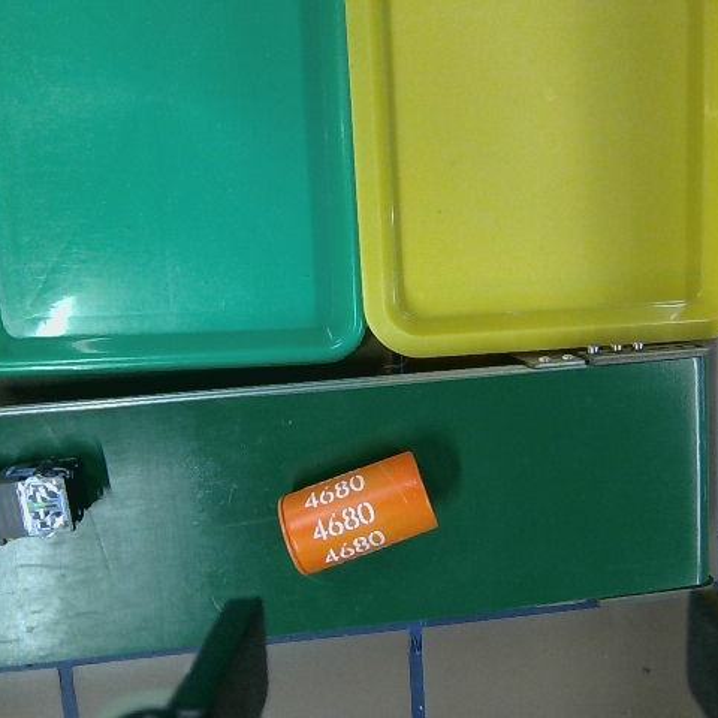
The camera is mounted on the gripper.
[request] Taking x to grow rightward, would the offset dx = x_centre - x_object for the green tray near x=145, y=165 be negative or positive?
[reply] Positive.
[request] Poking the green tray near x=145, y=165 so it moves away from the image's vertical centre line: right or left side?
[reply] Right.
